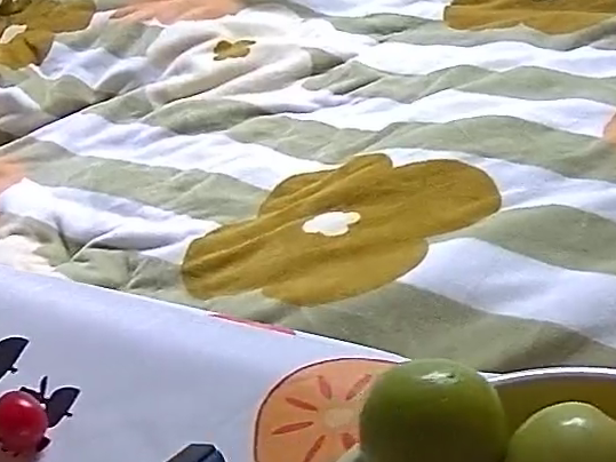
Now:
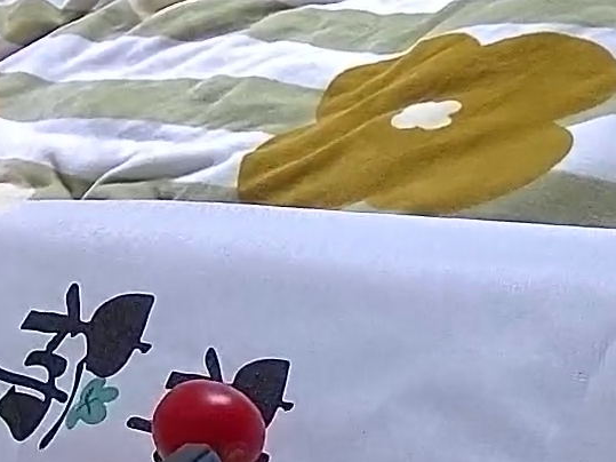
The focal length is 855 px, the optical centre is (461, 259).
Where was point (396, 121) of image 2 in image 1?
[306, 226]
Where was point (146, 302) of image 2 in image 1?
[22, 345]
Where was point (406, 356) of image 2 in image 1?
[138, 397]
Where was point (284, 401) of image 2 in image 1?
[68, 413]
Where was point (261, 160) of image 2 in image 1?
[204, 245]
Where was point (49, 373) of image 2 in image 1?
out of view
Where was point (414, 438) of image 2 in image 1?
[120, 444]
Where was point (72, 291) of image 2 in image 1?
out of view
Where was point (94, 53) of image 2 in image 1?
[109, 134]
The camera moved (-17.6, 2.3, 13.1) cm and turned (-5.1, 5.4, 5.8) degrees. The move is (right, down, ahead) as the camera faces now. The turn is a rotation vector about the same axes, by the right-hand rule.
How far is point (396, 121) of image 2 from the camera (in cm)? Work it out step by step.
Match in image 1: (306, 226)
Lens distortion: small
Without the rotation = (306, 226) rotated by (5.1, -5.4, -5.8) degrees = (213, 168)
Parallax in x = 213 − 396 = -183 px
Pixels from centre = 213 − 461 = -248 px
Depth = (focal length × move right − pixels from centre × move ahead) ÷ parallax = (855 × (-17.6) − (-248) × 13.1) ÷ (-183) = (-15048 − (-3248.8)) ÷ (-183) = -11799.2 ÷ (-183) = 64.5 cm
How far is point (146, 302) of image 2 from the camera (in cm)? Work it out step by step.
Match in image 1: (22, 345)
Lens distortion: too large to triangulate
Depth by eye ≈ 29.1 cm
